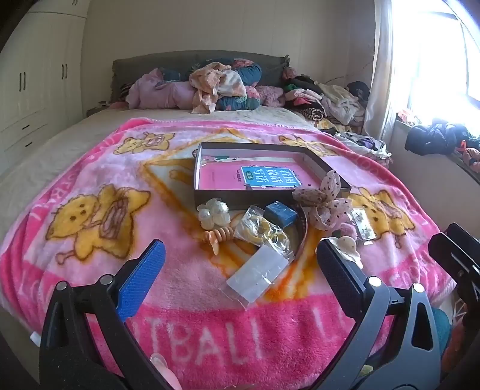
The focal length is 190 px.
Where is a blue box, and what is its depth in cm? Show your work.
Position in the image: (277, 213)
Edges: (266, 206), (292, 222)
Apparent size = √((292 − 266)² + (222 − 206)²) = 31 px
Real size ≈ 4.6 cm
Distance from the camera = focal length × real size ÷ apparent size = 190 × 4.6 ÷ 31 = 28.2 cm
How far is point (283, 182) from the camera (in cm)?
38.8
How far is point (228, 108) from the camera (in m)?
1.212
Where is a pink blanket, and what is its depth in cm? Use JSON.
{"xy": [127, 194], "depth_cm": 29.3}
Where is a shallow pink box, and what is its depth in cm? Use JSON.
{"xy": [245, 175], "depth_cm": 39.9}
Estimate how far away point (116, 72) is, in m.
1.541
